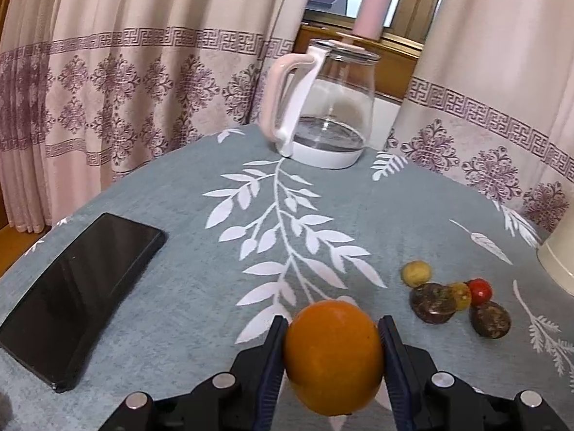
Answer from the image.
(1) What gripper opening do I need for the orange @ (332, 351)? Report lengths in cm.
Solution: 3.4
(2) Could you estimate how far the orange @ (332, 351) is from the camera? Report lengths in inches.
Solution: 3.6
